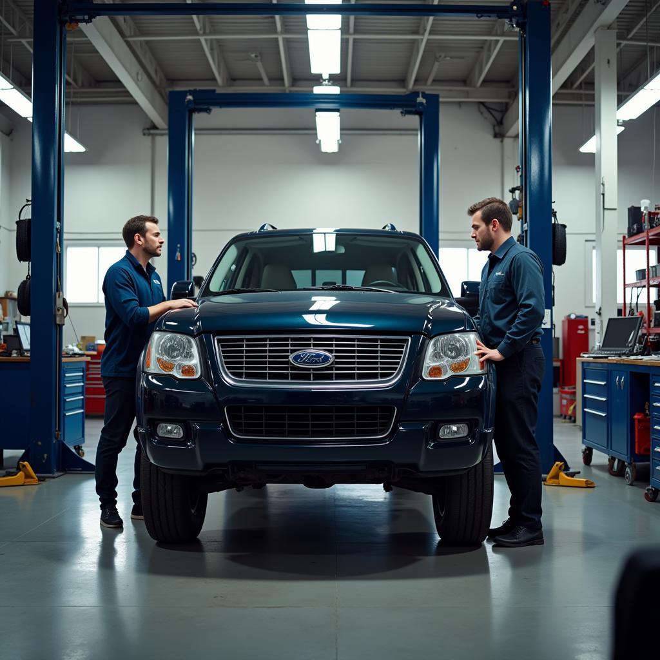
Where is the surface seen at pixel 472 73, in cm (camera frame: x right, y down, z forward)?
(276, -495, 1495)

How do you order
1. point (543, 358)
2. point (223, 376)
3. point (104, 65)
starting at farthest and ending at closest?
1. point (104, 65)
2. point (543, 358)
3. point (223, 376)

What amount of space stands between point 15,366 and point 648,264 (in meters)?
8.25

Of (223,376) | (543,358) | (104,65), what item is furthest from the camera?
(104,65)

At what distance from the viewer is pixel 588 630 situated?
2.60 m

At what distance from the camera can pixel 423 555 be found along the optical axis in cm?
354

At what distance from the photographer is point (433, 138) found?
815 centimetres

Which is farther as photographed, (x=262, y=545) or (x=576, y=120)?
(x=576, y=120)

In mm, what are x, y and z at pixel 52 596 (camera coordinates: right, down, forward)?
(-1057, 1016, 2949)

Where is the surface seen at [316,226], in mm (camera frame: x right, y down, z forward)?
(-295, -2205, 16500)

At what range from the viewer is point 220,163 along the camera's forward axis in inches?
621

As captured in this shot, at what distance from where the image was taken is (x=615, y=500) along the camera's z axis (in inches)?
198

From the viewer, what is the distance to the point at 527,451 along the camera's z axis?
3.70m

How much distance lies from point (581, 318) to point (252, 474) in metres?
12.6

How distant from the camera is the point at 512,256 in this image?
12.2 ft

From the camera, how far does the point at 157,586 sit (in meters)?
3.06

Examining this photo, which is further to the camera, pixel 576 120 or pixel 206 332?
pixel 576 120

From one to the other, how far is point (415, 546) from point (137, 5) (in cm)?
465

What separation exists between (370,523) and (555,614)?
160 centimetres

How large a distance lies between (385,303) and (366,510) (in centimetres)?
172

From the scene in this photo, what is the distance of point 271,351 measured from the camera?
3164 mm

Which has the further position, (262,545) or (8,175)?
(8,175)

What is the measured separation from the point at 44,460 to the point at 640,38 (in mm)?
11507
